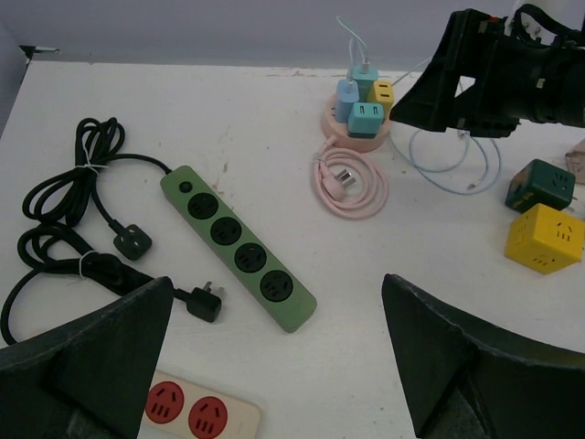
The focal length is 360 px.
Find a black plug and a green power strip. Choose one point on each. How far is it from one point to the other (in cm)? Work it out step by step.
Black plug: pixel (132, 242), depth ≈ 40.9 cm
Green power strip: pixel (279, 292), depth ≈ 39.4 cm
Offset across the image ≈ 17.8 cm
Depth offset = 40.9 - 39.4 = 1.5 cm
Distance = √(offset across the image² + depth offset²) = √(17.8² + 1.5²) = 17.9 cm
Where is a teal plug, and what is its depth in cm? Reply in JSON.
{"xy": [364, 75], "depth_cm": 49.4}
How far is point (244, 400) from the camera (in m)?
0.37
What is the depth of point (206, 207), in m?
0.43
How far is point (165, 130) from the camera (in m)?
0.51
